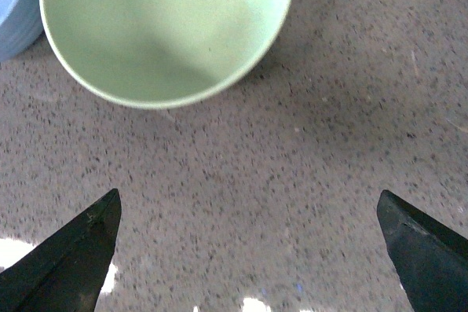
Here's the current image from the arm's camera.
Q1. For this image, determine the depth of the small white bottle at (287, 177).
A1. Not found

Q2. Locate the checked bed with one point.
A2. No checked bed visible

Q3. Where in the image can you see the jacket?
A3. No jacket in this image

Q4. Is the green bowl at (166, 13) sitting left or right of the fingertips?
A4. Left

